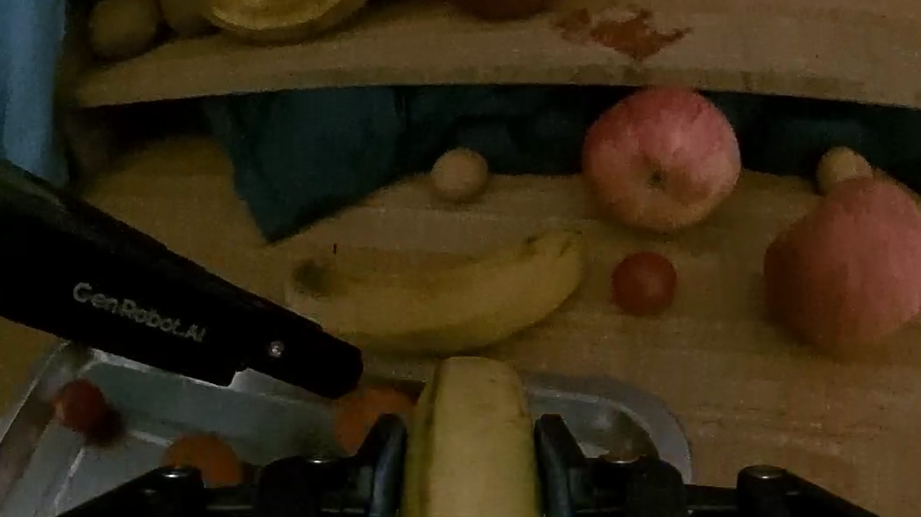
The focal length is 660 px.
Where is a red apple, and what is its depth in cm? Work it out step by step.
Position in the image: (661, 156)
Edge pixels: (619, 102), (703, 218)
Apparent size = √((703 - 619)² + (218 - 102)²) = 143 px
Real size ≈ 6.0 cm
Distance from the camera = focal length × real size / apparent size = 660 × 6.0 / 143 = 27.7 cm
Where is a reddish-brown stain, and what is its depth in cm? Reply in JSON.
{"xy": [621, 29], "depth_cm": 29.4}
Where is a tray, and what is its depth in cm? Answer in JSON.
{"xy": [33, 470], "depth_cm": 24.9}
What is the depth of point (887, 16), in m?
0.272
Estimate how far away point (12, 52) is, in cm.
34.0
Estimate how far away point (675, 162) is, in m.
0.251
